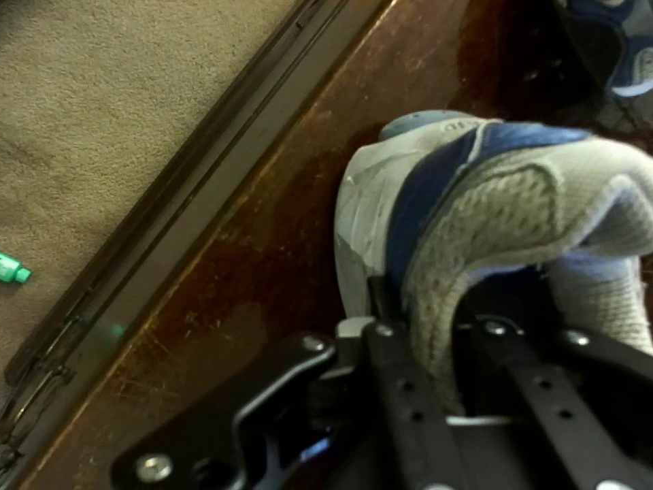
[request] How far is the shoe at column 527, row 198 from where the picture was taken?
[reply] 120 millimeters.
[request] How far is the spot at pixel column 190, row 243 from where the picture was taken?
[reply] 191 millimeters.
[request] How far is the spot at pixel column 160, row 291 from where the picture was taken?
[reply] 186 millimeters.
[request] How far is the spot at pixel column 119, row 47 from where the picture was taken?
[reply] 872 millimeters.
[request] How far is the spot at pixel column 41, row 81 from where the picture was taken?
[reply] 829 millimeters.
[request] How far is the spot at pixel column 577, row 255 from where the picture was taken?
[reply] 135 millimeters.
